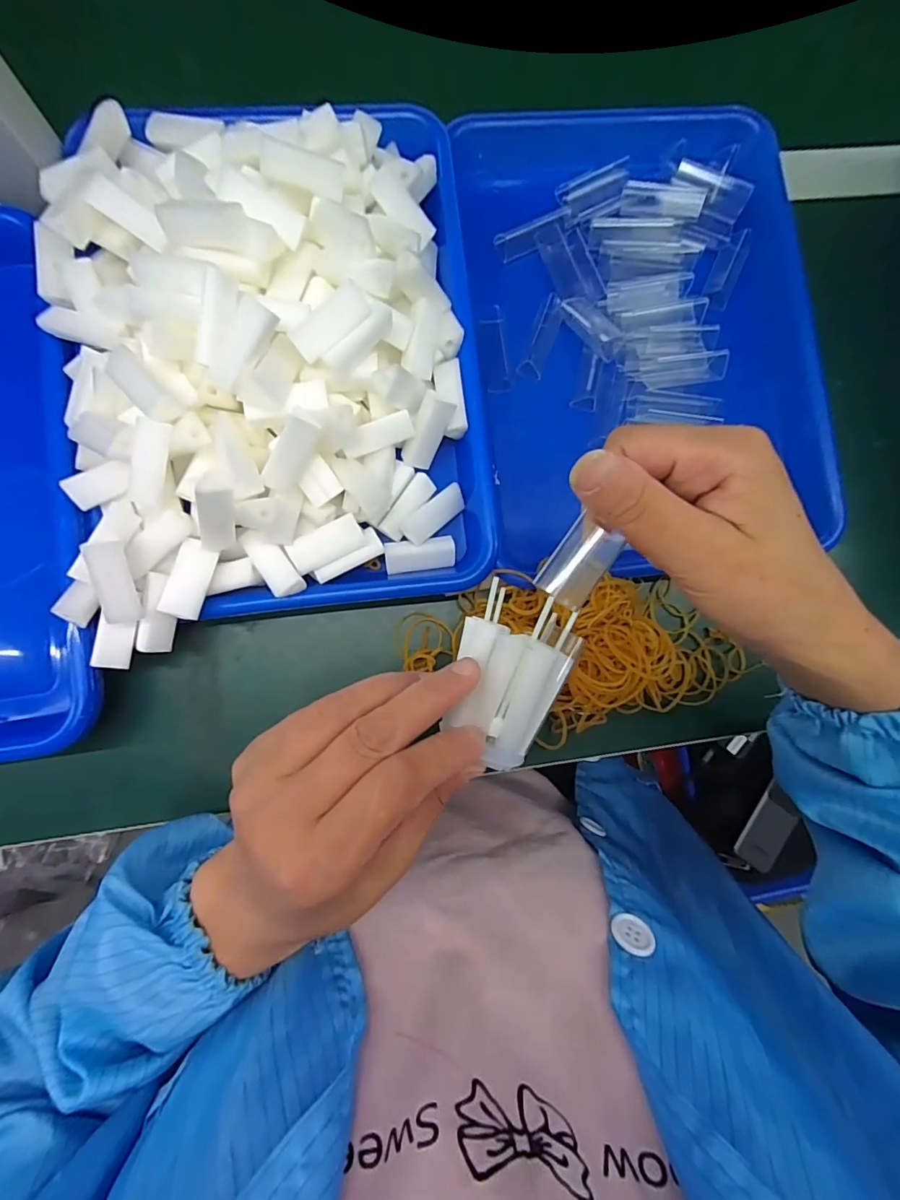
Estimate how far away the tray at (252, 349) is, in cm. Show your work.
Edge pixels: (116, 101), (116, 669)
Actual size: about 34.7 cm
Size in pixels = 669 - 101 = 568 px
Focal length: about 490 px
Distance = focal length * actual size / size in pixels = 490 * 34.7 / 568 = 29.9 cm
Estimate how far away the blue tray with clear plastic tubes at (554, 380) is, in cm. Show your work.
Edge pixels: (477, 116), (531, 573)
Actual size: about 33.2 cm
Size in pixels = sqrt((531 - 477)^2 + (573 - 116)^2) = 460 px
Distance = focal length * actual size / size in pixels = 490 * 33.2 / 460 = 35.4 cm
